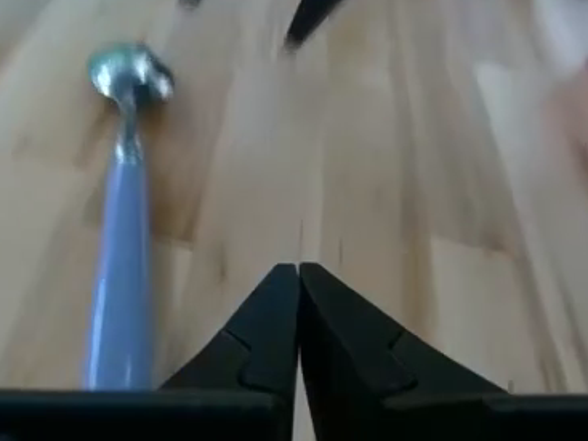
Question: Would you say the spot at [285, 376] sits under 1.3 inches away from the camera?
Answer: no

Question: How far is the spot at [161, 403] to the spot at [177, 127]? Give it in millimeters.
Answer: Looks like 183 millimeters.

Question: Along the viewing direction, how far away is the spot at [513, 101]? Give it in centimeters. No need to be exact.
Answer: It's 29 centimeters away.

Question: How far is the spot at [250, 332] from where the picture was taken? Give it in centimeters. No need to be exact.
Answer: That's 7 centimeters.

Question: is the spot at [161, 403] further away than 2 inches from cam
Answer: no

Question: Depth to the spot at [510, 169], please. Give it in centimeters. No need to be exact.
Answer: Looks like 25 centimeters.

